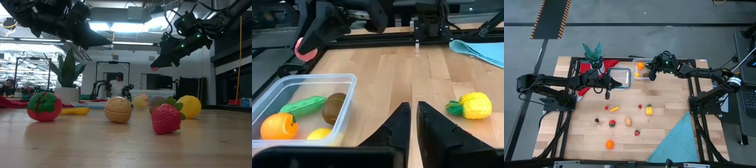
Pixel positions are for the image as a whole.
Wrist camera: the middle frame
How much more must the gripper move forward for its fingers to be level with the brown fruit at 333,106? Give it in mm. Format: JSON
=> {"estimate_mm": 204}
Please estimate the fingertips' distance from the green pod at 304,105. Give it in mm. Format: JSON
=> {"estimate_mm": 330}
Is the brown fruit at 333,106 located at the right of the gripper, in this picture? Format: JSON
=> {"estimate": false}
